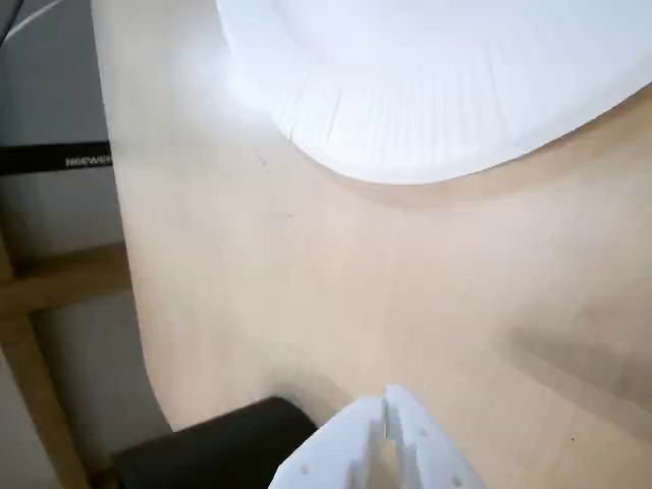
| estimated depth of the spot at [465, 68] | 3 in |
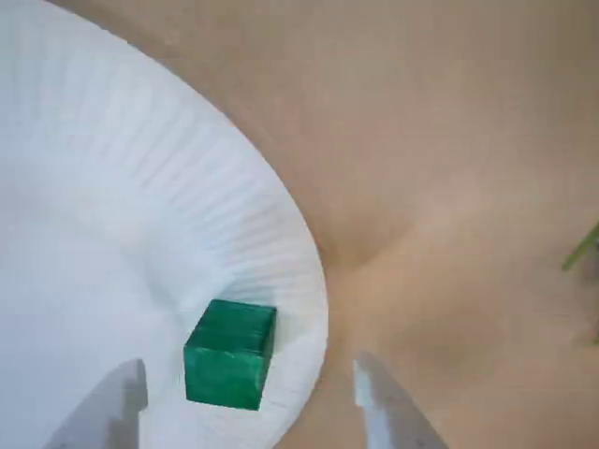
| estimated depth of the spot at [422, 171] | 5 in |
